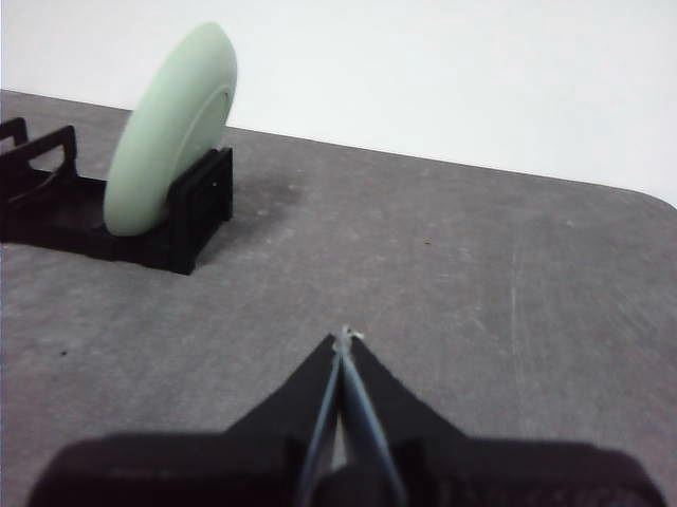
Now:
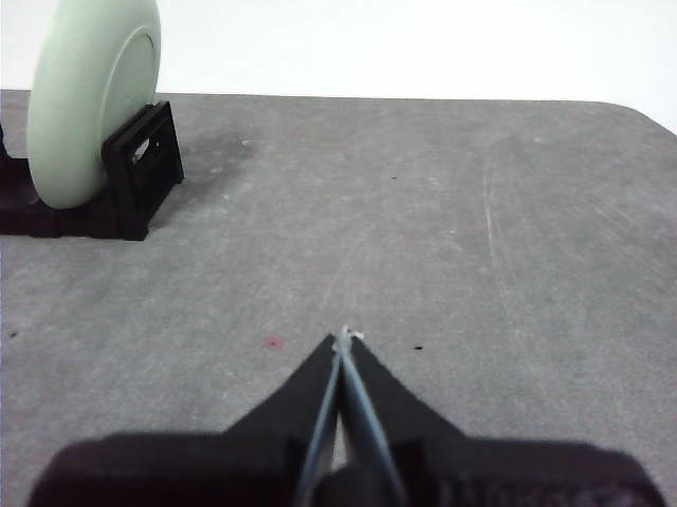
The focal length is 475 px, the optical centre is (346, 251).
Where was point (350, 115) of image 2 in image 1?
[392, 172]
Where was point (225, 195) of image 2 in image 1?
[268, 240]
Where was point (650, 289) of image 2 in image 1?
[661, 398]
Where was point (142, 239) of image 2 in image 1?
[188, 273]
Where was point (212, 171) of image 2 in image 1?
[258, 213]
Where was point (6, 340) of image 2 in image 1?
[57, 358]
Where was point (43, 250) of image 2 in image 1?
[98, 272]
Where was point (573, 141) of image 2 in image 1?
[605, 229]
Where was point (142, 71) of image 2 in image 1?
[213, 122]
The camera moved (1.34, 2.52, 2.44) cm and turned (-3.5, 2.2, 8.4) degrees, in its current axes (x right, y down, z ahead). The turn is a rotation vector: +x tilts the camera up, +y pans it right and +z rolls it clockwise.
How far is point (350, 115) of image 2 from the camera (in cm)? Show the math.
Match in image 1: (392, 172)
Lens distortion: small
With the camera's turn undone = (392, 172) rotated by (3.5, -2.2, -8.4) degrees = (360, 138)
Parallax in y = 138 - 115 = 23 px
Pixels from centre = 138 - 251 = -113 px
Depth = (focal length * move down - pixels from centre * move ahead) / parallax = (475 * 2.52 - (-113) * 2.44) / 23 = (1197 - (-275.72)) / 23 = 1472.72 / 23 = 64.0 cm
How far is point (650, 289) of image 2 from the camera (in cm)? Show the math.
Match in image 1: (661, 398)
Lens distortion: small
With the camera's turn undone = (661, 398) rotated by (3.5, -2.2, -8.4) degrees = (647, 320)
Parallax in y = 320 - 289 = 31 px
Pixels from centre = 320 - 251 = 69 px
Depth = (focal length * move down - pixels from centre * move ahead) / parallax = (475 * 2.52 - 69 * 2.44) / 31 = (1197 - 168.36) / 31 = 1028.64 / 31 = 33.2 cm
